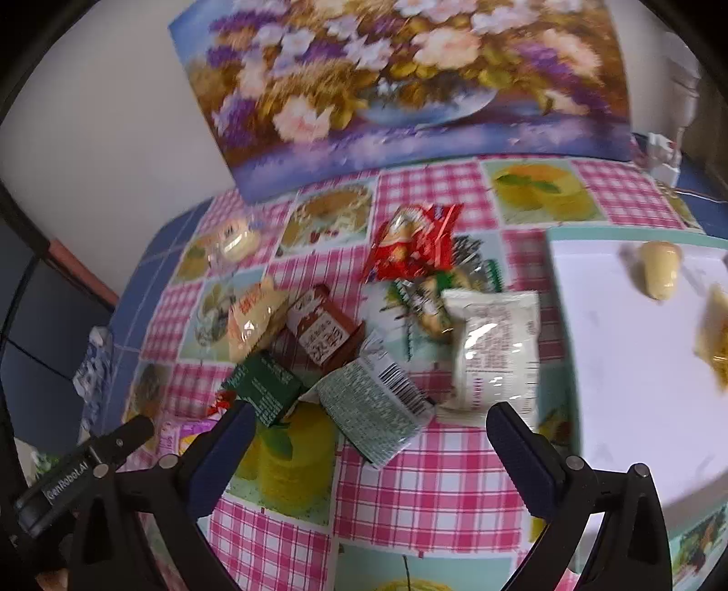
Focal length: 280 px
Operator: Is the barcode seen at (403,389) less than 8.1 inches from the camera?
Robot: Yes
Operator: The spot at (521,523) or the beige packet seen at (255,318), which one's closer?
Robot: The spot at (521,523)
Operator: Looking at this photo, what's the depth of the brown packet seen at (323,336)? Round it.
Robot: 8 inches
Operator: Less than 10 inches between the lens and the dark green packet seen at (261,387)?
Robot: Yes
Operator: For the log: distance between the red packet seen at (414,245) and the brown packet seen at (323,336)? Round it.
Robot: 4 inches
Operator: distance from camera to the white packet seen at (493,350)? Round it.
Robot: 6 inches
